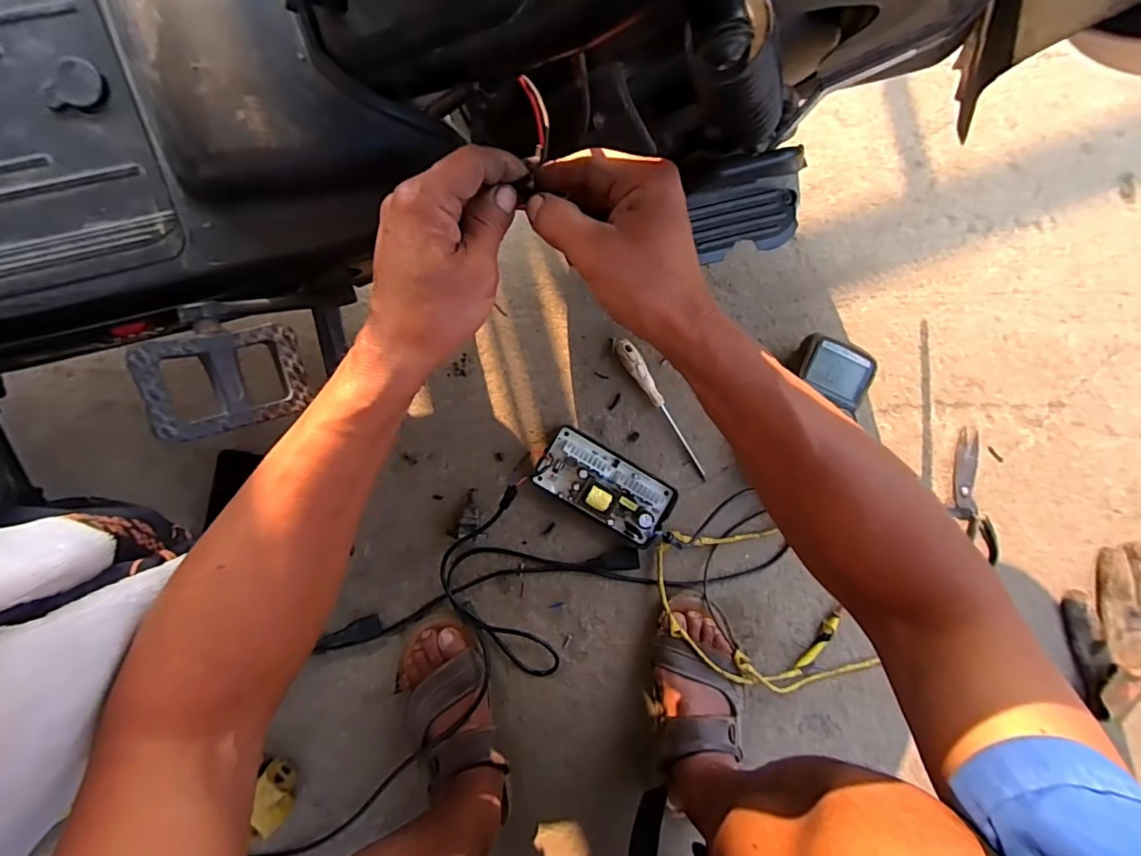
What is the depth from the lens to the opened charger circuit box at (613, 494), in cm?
62.0
